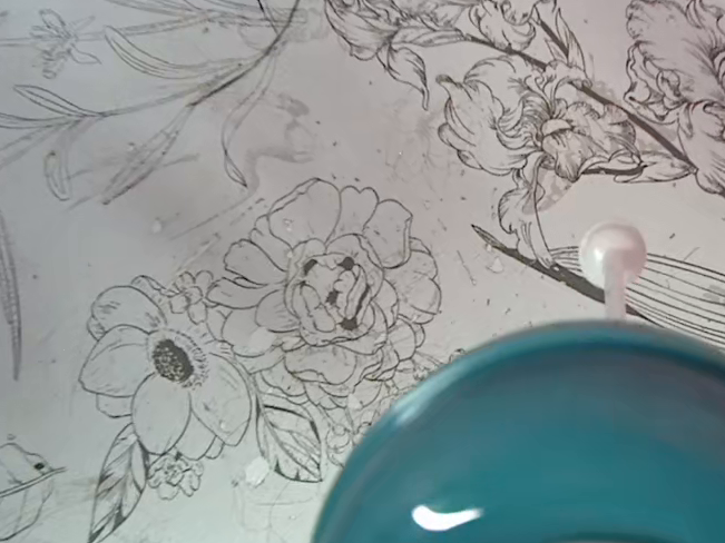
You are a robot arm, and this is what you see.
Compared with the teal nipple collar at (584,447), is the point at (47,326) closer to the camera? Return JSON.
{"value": false}

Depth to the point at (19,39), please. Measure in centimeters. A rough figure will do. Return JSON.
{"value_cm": 48}

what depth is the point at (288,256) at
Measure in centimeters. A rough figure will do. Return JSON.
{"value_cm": 41}

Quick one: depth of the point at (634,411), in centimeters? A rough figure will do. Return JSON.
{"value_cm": 7}

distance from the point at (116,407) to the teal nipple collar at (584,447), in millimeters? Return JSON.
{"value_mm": 378}

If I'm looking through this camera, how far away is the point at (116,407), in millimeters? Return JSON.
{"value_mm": 422}

